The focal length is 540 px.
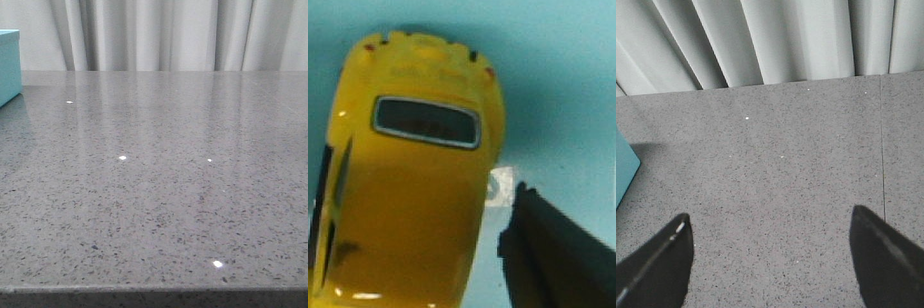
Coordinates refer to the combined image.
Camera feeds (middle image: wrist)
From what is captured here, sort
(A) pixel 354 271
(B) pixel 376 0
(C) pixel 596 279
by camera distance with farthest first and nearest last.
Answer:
(B) pixel 376 0, (A) pixel 354 271, (C) pixel 596 279

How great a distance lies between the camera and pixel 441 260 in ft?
0.426

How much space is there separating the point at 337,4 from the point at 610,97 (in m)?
0.088

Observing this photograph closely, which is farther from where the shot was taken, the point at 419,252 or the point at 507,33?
the point at 507,33

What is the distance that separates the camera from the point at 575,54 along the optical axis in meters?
0.172

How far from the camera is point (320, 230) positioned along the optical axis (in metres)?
0.131

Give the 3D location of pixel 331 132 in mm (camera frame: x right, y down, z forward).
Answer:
(-33, -5, 136)

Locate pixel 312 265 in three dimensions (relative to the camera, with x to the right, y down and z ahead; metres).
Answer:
(-0.038, 0.028, 0.138)

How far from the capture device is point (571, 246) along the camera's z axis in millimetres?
98

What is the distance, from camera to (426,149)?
12.7cm

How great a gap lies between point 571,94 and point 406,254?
3.05 inches

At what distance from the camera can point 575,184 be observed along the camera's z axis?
180mm

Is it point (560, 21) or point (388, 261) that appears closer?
point (388, 261)

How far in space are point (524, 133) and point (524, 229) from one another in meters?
0.063

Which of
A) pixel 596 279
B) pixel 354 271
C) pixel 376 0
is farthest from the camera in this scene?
pixel 376 0

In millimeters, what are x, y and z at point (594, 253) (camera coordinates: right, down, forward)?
(21, 16, 95)

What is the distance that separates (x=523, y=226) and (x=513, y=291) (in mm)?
18

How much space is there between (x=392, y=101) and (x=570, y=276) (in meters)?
0.057

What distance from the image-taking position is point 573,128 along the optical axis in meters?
0.176

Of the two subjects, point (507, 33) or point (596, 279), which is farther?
point (507, 33)

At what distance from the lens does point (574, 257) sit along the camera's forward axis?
0.308ft

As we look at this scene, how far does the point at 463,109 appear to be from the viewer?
0.429 ft

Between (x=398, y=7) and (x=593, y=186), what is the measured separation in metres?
0.083
